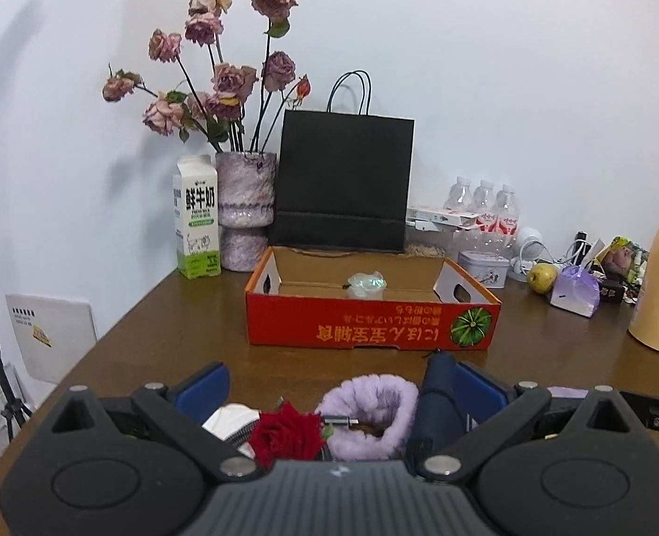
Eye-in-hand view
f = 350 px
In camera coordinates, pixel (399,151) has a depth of 25.1 inches.
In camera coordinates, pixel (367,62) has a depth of 27.1 inches.
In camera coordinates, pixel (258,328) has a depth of 16.6 inches.
